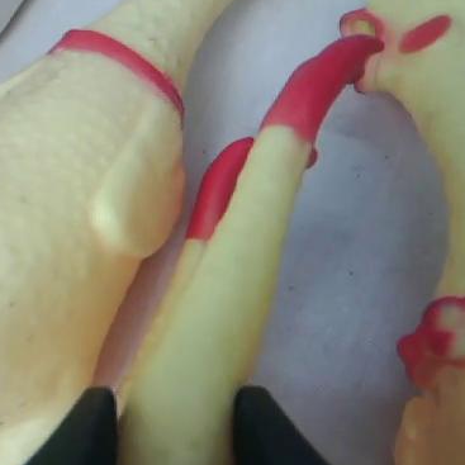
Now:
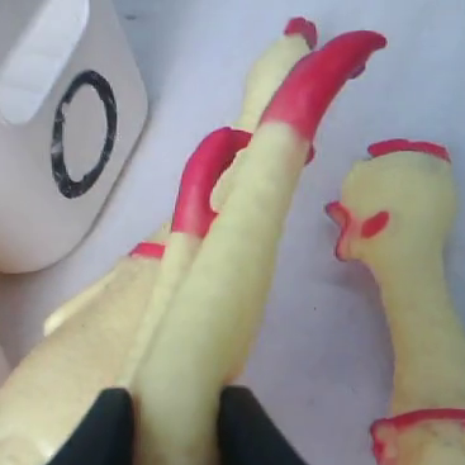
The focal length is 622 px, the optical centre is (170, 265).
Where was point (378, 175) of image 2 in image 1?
out of view
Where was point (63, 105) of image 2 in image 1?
out of view
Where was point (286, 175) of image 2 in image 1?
moved
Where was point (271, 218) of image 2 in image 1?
moved
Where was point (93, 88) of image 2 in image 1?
out of view
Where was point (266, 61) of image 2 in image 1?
out of view
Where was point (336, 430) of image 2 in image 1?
[331, 328]
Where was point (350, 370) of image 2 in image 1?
[356, 249]
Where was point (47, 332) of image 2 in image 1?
out of view
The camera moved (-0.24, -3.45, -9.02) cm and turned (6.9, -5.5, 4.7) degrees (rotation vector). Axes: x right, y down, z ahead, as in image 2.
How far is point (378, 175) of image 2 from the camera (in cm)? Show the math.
In image 1: out of view, so can't triangulate
Estimated depth ≈ 28.8 cm
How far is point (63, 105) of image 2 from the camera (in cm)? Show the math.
In image 1: out of view, so can't triangulate
Estimated depth ≈ 30.4 cm
